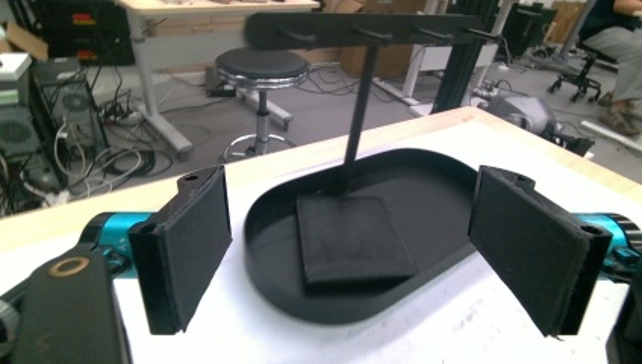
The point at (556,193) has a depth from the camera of 452 mm.
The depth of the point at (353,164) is 370 mm.
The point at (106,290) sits 57 mm from the camera.
